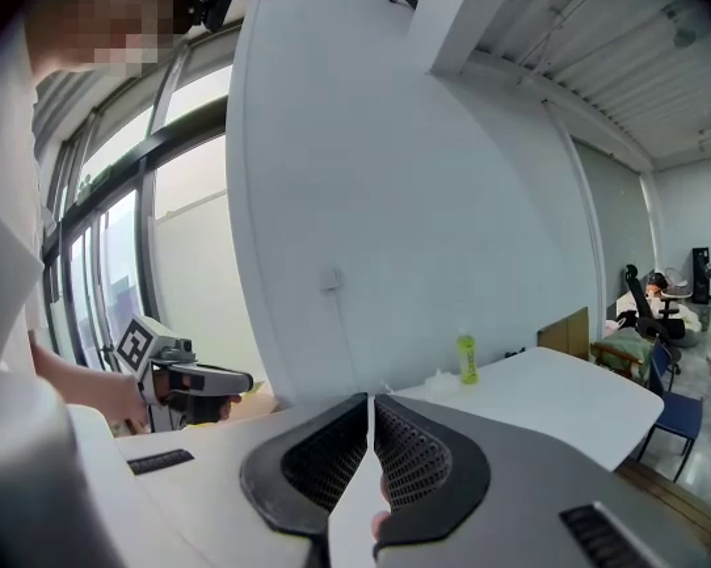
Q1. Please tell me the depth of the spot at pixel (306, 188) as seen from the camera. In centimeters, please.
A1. 79.7 cm

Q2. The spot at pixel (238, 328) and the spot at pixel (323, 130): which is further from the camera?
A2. The spot at pixel (238, 328)

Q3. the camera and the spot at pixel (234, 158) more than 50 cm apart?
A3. Yes

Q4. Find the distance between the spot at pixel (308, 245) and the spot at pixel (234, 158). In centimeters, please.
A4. 56.5 cm

